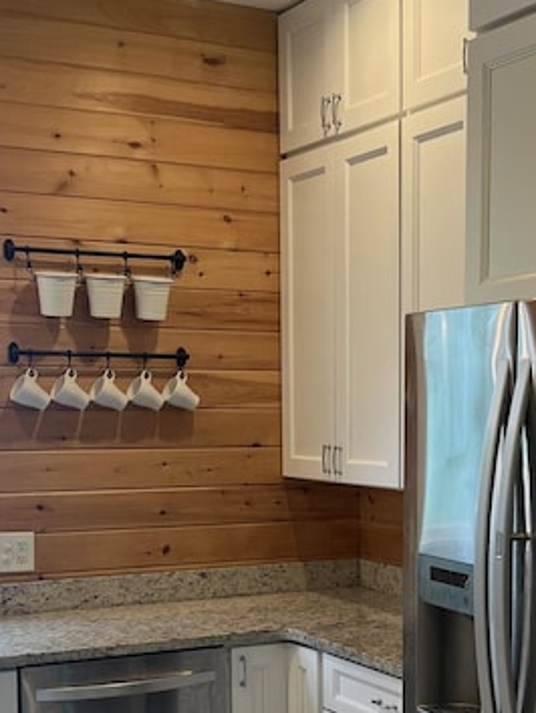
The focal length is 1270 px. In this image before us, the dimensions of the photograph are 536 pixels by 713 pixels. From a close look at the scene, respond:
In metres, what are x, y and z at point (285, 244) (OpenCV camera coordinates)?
(0.05, -0.33, 3.93)

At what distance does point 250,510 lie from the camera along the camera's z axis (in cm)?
388

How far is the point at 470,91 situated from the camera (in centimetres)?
268

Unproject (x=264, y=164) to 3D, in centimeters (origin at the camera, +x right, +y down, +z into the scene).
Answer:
(-1, -57, 395)

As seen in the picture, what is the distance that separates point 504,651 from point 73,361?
1.83m

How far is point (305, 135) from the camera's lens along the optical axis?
12.5 ft

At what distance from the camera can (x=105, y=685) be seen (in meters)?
3.09

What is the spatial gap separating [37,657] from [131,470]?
82 cm

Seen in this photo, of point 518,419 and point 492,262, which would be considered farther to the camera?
point 492,262

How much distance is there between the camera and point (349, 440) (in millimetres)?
3532

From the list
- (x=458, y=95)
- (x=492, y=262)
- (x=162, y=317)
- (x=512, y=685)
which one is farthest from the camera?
(x=162, y=317)

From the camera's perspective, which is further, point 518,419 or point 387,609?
point 387,609

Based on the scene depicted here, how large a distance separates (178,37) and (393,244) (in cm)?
98

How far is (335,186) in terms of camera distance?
3636 millimetres

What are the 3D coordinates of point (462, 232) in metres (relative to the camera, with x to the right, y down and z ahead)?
(0.46, -0.29, 3.06)

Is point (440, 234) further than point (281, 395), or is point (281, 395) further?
point (281, 395)

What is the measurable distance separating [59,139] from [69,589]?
4.08ft

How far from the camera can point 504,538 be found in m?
2.18

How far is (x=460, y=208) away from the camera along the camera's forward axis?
3.06m

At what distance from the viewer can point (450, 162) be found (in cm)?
311

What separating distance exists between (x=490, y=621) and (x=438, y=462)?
1.18ft

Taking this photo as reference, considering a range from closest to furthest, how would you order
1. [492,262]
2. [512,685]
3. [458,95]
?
[512,685] → [492,262] → [458,95]

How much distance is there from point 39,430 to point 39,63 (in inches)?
39.0
